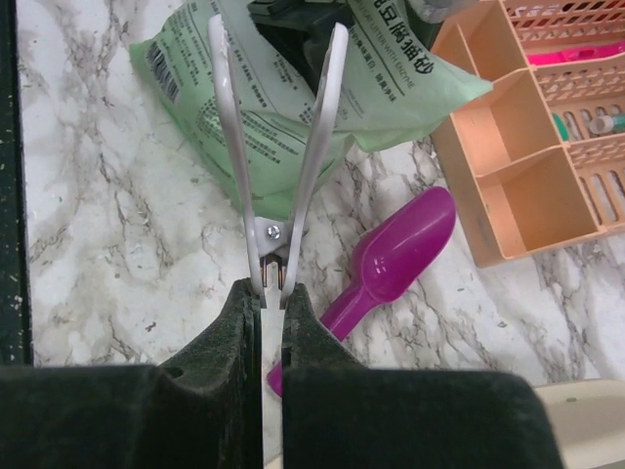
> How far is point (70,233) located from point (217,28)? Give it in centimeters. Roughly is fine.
The distance is about 32 cm.
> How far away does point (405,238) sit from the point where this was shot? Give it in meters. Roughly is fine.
Looks like 0.38 m.
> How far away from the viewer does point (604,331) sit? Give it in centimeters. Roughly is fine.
Its depth is about 44 cm.
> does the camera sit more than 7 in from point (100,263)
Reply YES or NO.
YES
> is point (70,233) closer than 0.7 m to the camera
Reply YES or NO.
YES
